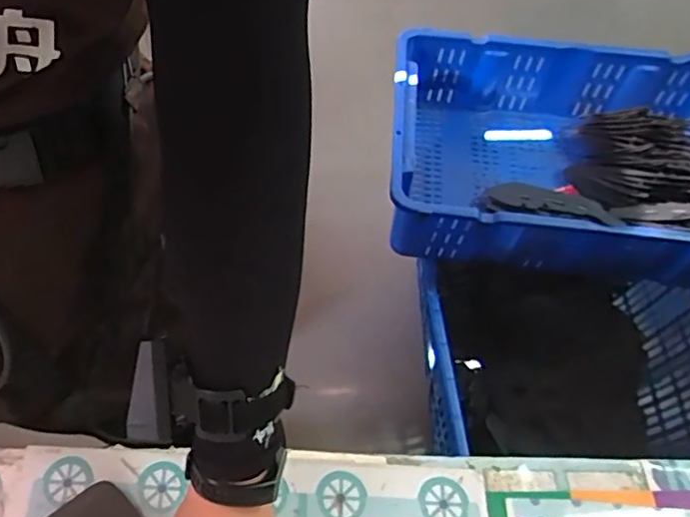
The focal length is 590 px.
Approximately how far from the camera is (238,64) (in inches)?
12.90

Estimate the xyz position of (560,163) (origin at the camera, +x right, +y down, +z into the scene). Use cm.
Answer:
(41.4, -18.6, 120.5)

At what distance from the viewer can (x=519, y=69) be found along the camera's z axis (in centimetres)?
120.3

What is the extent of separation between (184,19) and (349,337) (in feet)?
3.753

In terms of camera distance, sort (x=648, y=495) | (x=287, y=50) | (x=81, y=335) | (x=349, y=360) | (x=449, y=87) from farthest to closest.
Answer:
(x=349, y=360) → (x=449, y=87) → (x=648, y=495) → (x=81, y=335) → (x=287, y=50)

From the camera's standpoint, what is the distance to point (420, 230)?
101.4cm

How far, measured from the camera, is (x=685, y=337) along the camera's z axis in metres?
1.228

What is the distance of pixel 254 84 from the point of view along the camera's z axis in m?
0.329

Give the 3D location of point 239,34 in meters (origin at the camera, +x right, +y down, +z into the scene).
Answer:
(-0.059, -0.123, 0.320)

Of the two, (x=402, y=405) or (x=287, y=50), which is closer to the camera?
(x=287, y=50)

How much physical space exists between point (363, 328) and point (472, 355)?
26.9 cm

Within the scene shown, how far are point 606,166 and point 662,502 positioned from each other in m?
0.826

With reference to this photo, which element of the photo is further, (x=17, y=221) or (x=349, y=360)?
(x=349, y=360)

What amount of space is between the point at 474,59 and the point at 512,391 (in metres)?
0.662

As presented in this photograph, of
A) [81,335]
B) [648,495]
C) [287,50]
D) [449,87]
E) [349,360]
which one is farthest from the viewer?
[349,360]

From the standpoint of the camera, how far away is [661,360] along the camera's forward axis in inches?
51.08

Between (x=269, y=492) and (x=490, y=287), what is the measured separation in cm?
96.5

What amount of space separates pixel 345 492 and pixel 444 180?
2.570ft

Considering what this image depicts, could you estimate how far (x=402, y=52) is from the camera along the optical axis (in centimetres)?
110.8

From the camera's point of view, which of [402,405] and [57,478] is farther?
[402,405]

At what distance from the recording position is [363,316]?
56.07 inches

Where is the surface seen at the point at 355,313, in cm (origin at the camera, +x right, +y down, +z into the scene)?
(2.2, 13.4, 143.2)

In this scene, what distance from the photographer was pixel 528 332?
125.6 centimetres
